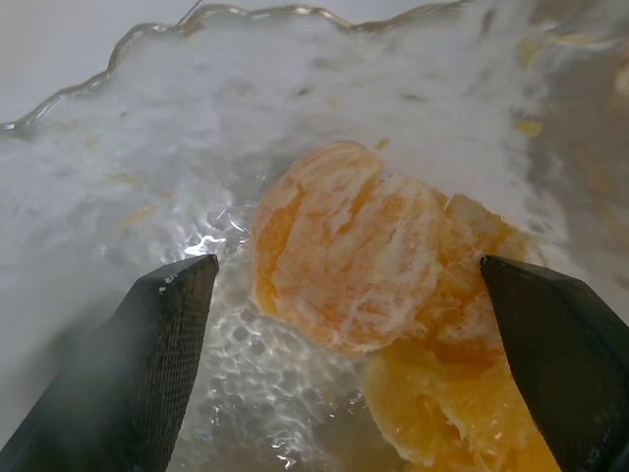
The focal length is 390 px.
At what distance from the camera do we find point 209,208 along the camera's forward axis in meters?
0.13

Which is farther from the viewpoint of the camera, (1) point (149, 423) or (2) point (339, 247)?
(2) point (339, 247)

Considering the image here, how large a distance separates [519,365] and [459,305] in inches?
0.81

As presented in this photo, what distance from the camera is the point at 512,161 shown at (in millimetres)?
125

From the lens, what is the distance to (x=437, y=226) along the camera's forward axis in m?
0.10

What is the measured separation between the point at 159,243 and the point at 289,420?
0.242 feet

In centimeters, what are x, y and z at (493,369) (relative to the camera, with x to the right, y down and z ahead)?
(4.4, 3.2, 9.2)

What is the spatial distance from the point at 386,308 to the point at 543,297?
0.108 feet

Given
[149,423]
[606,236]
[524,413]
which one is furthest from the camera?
[606,236]

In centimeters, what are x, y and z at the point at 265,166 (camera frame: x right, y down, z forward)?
(-1.6, -2.4, 13.2)

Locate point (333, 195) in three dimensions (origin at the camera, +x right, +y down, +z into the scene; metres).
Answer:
(0.005, -0.011, 0.097)

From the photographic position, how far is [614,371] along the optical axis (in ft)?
0.19

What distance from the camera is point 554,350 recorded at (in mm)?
72

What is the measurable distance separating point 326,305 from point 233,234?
5.3 centimetres

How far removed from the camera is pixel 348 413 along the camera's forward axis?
0.386 feet

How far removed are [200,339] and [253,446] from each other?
5.2cm

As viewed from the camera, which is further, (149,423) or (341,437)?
(341,437)

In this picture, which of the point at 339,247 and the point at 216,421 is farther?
the point at 216,421

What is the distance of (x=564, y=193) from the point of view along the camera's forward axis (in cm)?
12.0

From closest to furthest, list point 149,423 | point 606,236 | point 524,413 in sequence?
point 149,423 < point 524,413 < point 606,236

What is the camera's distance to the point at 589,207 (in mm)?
116

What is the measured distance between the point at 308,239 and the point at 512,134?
8.0 centimetres

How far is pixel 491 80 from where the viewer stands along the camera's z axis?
12.5cm
